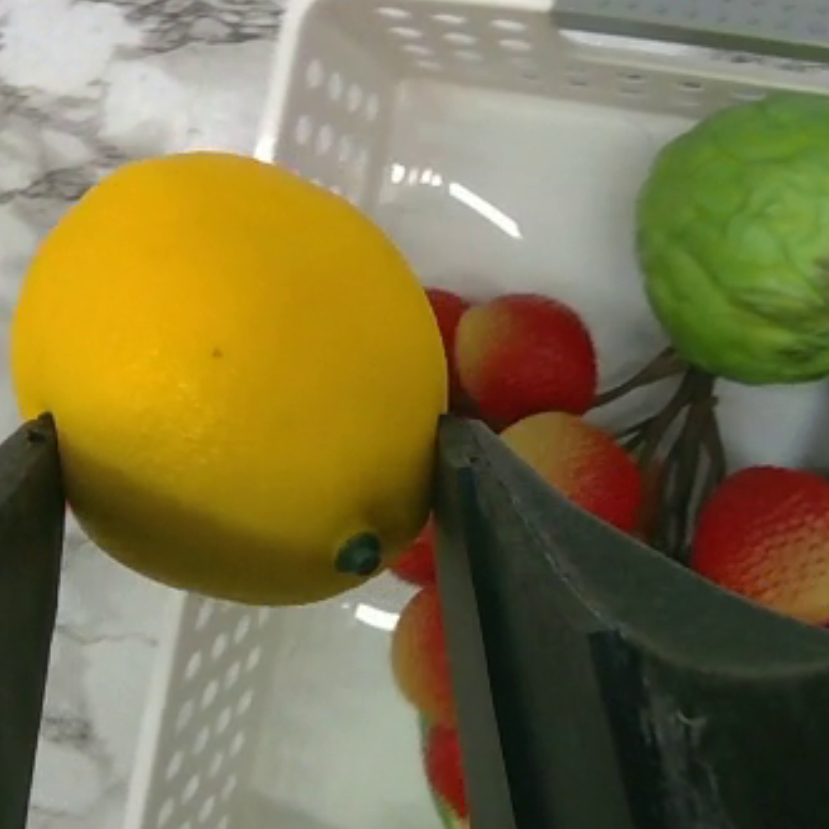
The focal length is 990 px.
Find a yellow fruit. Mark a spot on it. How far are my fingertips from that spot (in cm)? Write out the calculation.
Where the fingertips would meet: at (268, 443), depth ~ 14.9 cm
Yellow fruit: at (229, 345), depth ~ 12.9 cm
Forward = object depth - fingertip depth = 12.9 - 14.9 = -2.0 cm
Right of the fingertips ~ -0.4 cm
Down from the fingertips ~ -1.5 cm
Distance = sqrt(forward**2 + right**2 + down**2) = sqrt((-2.0)**2 + (-0.4)**2 + (-1.5)**2) = 2.5 cm
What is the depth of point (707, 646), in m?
0.06
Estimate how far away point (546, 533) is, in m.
0.10
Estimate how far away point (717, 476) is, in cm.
25.6
